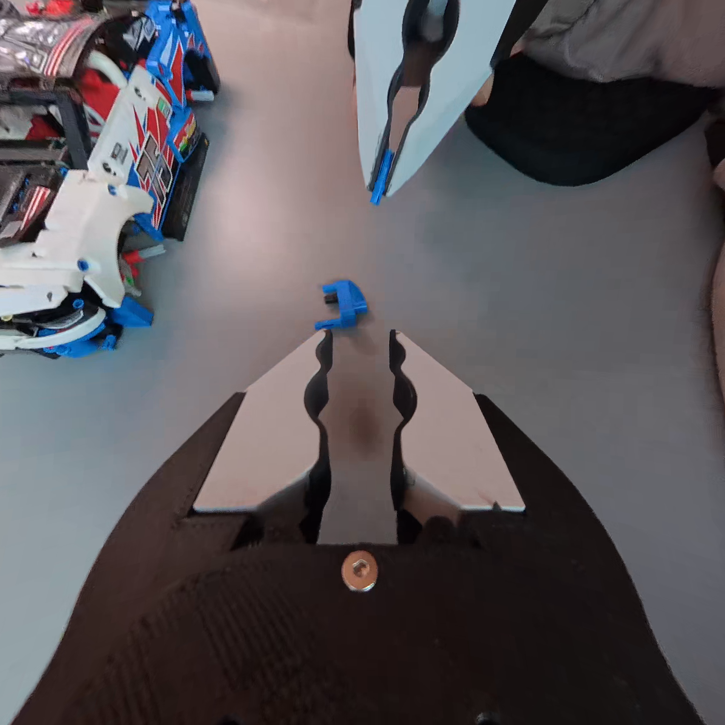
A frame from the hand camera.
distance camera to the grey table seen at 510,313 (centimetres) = 18.5
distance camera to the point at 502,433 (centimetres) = 8.1
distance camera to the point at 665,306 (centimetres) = 18.4
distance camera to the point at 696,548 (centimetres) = 14.2
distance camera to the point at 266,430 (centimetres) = 8.1
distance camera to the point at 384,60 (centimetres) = 13.0
